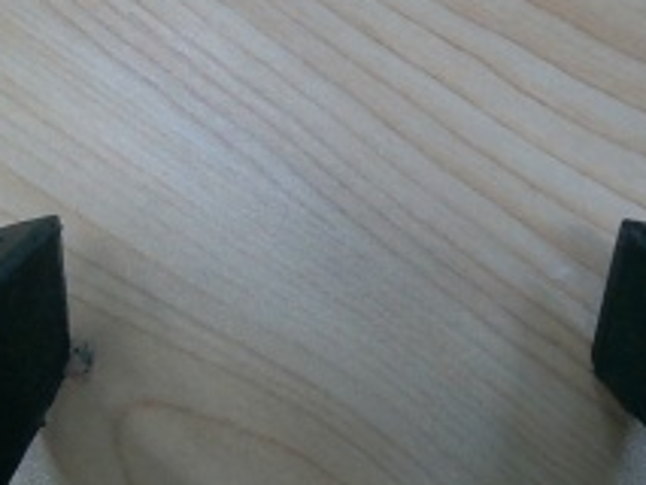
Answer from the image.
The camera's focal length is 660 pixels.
Prompt: What is the distance between the camera and the spot at pixel [474, 422]? Answer in a sentence.
Response: The picture puts the spot at pixel [474, 422] at a depth of 3.9in.

Prompt: What is the distance between the spot at pixel [329, 28] and the spot at pixel [401, 210], measured point to point? Answer in a sentence.
Response: Between the spot at pixel [329, 28] and the spot at pixel [401, 210], the distance is 1.7in.

Prompt: Would you say the spot at pixel [153, 77] sits under 3in away from the camera? (Y/N)
Response: N

Prompt: Give me the range from the camera to the spot at pixel [401, 210]. Answer in a sentence.
Response: Measured from the camera, the spot at pixel [401, 210] is 4.5in away.

Prompt: Find the distance between the spot at pixel [177, 274] and the camera. Answer in a sentence.
Response: In this image, the depth of the spot at pixel [177, 274] is roughly 4.2in.

